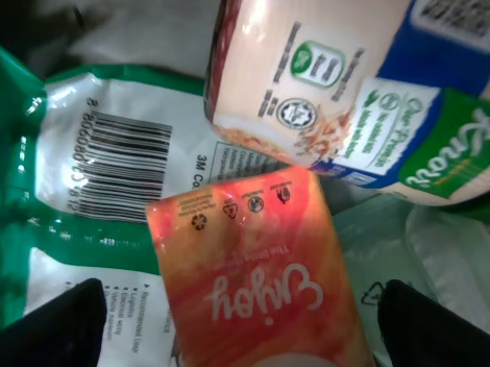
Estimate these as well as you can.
Which direction, left or right from the camera's perspective, does the green-and-white pouch travel if someone pushes it directly away from the orange packet @ (252, 273)? left
Would a line sliding down from the top of the photo reach the orange packet @ (252, 273) before the green-and-white pouch? no
From the camera's view, which side of the green-and-white pouch, right or left, is nearer to the gripper? right
